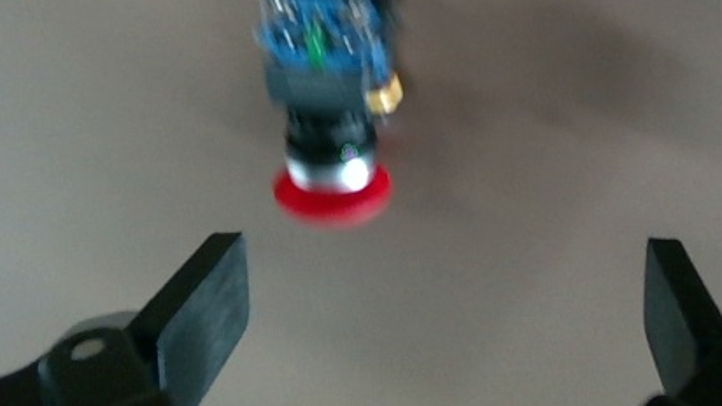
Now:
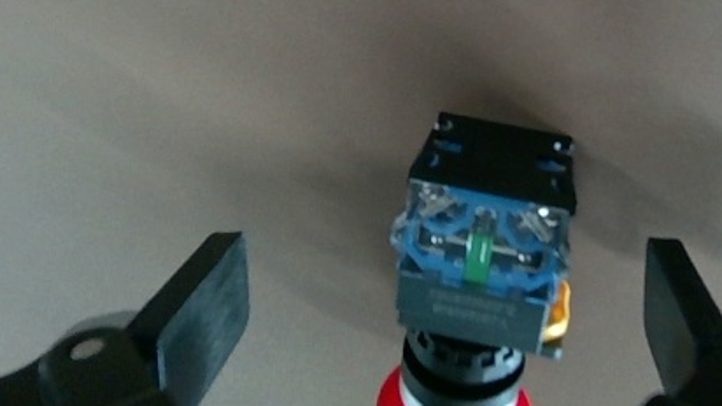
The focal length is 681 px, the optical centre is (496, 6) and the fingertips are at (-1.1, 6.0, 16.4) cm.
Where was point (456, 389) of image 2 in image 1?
[320, 152]
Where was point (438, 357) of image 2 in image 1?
[305, 131]
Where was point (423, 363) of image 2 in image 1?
[296, 137]
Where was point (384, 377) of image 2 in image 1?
[277, 167]
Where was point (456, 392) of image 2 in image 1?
[320, 154]
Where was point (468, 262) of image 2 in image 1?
[309, 51]
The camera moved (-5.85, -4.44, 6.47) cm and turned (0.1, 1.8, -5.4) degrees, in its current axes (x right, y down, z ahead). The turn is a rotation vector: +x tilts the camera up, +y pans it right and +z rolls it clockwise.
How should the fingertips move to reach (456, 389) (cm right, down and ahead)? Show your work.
Match in image 1: (320, 152)
Lens distortion: small
Without the rotation = (320, 152) rotated by (-0.1, -1.8, 5.4) degrees = (284, 136)
Parallax in y = 136 - 389 = -253 px
Pixels from centre = 136 - 6 = 130 px
Depth = (focal length · move down - pixels from centre · move ahead) / parallax = (681 · (-4.44) - 130 · 6.47) / (-253) = (-3023.64 - 841.1) / (-253) = -3864.74 / (-253) = 15.3 cm
Right of the camera = (x - centre x) · depth / focal length = (456 - 496) · 15.3 / 681 = -0.9 cm
Down from the camera = (y - centre y) · depth / focal length = (389 - 6) · 15.3 / 681 = 8.6 cm
From the fingertips = (right, down, depth) - fingertips = (-0.9, 8.6, 15.3) - (-1.1, 6.0, 16.4) = (0.2, 2.6, -1.1) cm
Between the fingers? no
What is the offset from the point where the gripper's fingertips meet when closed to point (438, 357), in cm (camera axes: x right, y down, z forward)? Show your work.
Match in image 1: (305, 131)
Lens distortion: small
Without the rotation = (305, 131) rotated by (-0.1, -1.8, 5.4) degrees = (271, 114)
Parallax in y = 114 - 357 = -243 px
Pixels from centre = 114 - 6 = 108 px
Depth = (focal length · move down - pixels from centre · move ahead) / parallax = (681 · (-4.44) - 108 · 6.47) / (-243) = (-3023.64 - 698.76) / (-243) = -3722.4 / (-243) = 15.3 cm
Right of the camera = (x - centre x) · depth / focal length = (438 - 496) · 15.3 / 681 = -1.3 cm
Down from the camera = (y - centre y) · depth / focal length = (357 - 6) · 15.3 / 681 = 7.9 cm
From the fingertips = (right, down, depth) - fingertips = (-1.3, 7.9, 15.3) - (-1.1, 6.0, 16.4) = (-0.2, 1.9, -1.1) cm
Between the fingers? no
